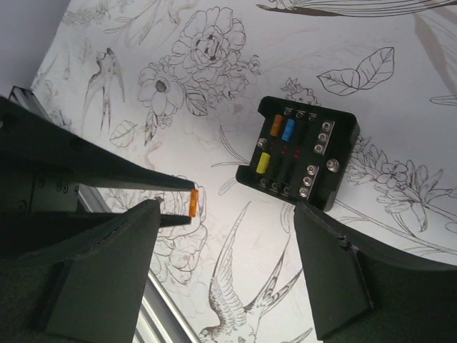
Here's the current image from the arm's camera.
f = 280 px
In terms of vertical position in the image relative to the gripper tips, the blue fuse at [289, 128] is further up.
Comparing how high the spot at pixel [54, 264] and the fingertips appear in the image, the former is lower.
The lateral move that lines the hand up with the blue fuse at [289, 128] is 6 centimeters to the right.
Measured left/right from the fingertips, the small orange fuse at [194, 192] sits 2 centimeters to the left.
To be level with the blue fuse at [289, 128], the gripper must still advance 11 centimeters.
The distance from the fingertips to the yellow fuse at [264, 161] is 12 centimeters.
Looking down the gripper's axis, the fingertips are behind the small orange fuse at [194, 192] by 3 centimeters.
